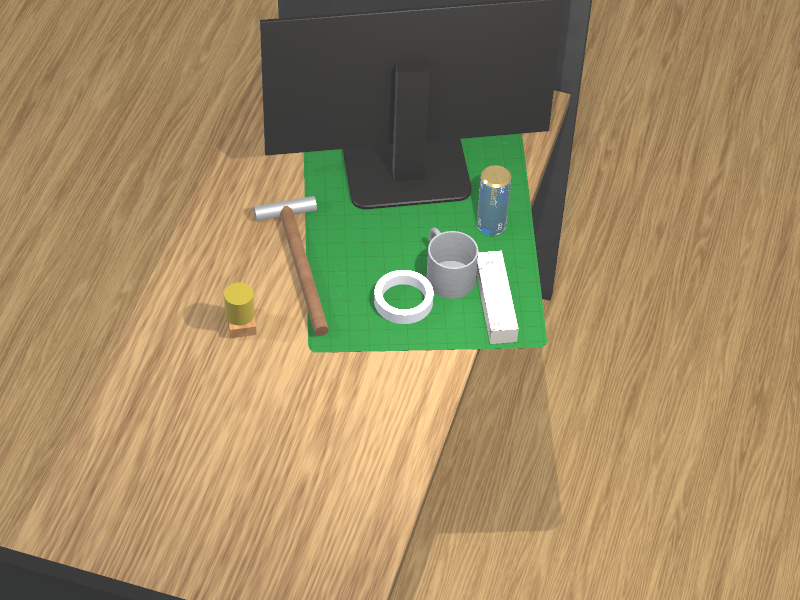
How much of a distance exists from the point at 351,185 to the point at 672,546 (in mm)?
977

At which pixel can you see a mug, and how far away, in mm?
(451, 263), 3478 mm

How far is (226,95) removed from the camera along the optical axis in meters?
4.65

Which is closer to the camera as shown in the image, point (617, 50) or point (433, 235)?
point (433, 235)

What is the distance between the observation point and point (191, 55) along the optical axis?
4.73m

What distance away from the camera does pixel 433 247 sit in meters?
3.43

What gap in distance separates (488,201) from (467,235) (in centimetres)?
8.0

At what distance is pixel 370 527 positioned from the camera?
3.13m

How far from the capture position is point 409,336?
11.077 feet

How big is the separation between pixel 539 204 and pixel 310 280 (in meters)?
0.79

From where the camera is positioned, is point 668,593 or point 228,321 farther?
point 668,593

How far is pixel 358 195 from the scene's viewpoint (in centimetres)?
356.7

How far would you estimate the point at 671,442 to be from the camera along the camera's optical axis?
159.18 inches

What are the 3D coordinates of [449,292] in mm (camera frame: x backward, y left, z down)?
(-3419, -86, -13)

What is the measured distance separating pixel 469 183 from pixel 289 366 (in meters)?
0.52

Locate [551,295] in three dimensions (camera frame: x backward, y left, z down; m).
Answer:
(-4.271, -0.327, -0.010)

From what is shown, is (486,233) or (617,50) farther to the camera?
(617,50)

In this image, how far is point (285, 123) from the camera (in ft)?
11.40

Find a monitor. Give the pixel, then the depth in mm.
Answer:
(408,90), 3418 mm
